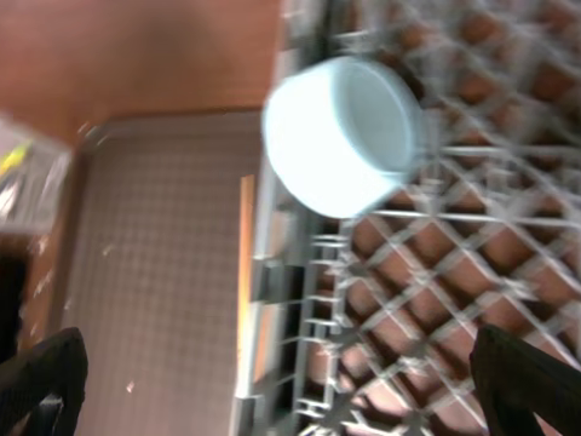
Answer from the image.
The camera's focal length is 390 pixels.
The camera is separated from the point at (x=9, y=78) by 59.0 centimeters.
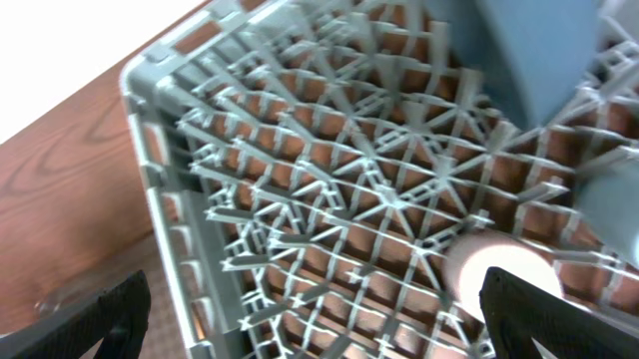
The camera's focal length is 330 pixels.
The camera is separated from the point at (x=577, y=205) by 27.9 centimeters.
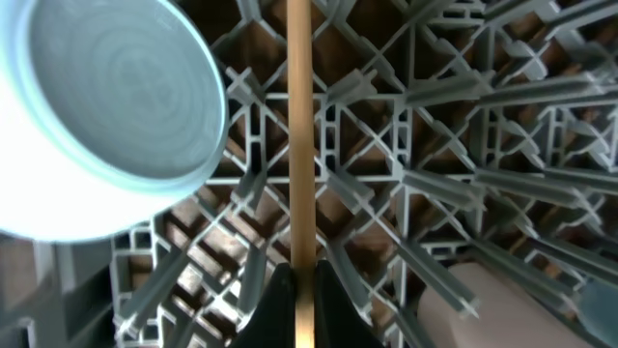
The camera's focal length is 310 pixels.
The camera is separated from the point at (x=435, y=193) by 17.5 centimeters.
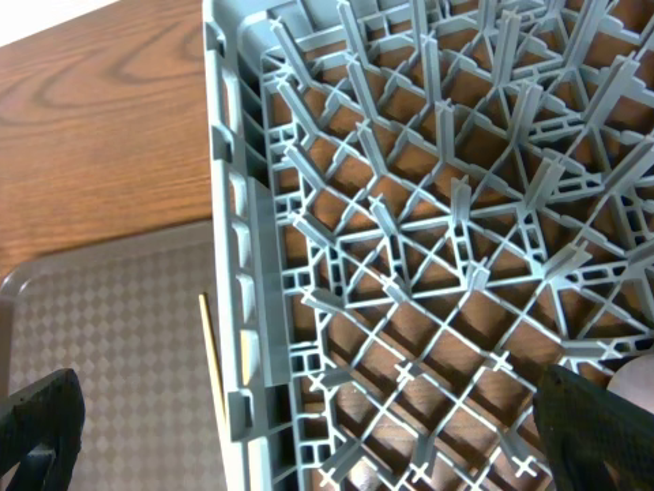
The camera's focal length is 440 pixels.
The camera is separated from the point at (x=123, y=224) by 44.5 centimeters.
